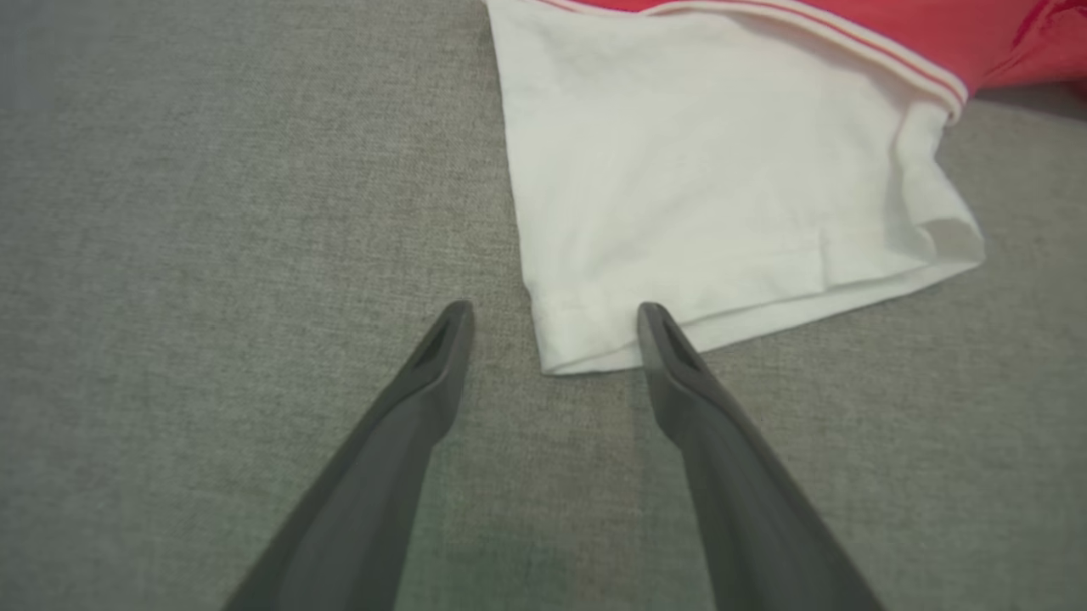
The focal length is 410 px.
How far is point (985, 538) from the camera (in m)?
0.092
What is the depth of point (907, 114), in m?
0.124
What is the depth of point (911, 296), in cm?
11.2
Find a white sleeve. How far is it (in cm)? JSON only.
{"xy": [722, 187], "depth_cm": 11.9}
